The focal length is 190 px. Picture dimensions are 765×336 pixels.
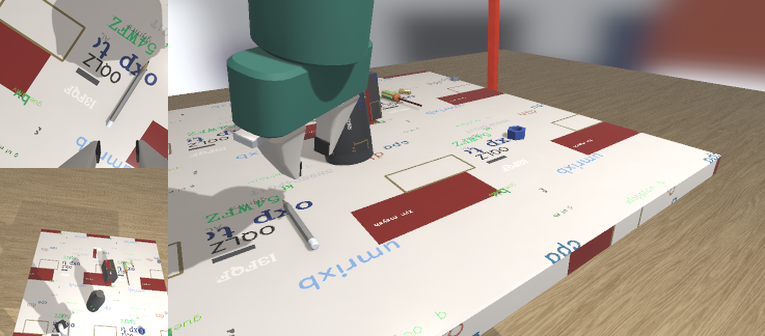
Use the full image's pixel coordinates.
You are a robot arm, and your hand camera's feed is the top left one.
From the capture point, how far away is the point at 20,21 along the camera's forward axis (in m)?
0.27

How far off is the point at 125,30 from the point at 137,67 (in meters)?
0.05

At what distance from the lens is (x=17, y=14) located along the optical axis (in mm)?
270

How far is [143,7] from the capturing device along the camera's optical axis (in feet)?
0.79

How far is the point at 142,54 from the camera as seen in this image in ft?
0.79

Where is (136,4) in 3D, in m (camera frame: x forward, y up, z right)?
(0.243, 0.108, 0.071)

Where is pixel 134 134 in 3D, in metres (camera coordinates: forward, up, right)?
(0.245, -0.069, 0.069)

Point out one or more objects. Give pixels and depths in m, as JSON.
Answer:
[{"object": "pencil", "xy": [126, 96], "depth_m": 0.240}]

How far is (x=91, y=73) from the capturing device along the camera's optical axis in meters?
0.26

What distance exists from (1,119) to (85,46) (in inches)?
5.67

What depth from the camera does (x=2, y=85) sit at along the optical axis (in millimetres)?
275

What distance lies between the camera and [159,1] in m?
0.24

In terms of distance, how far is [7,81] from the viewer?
27.4 cm
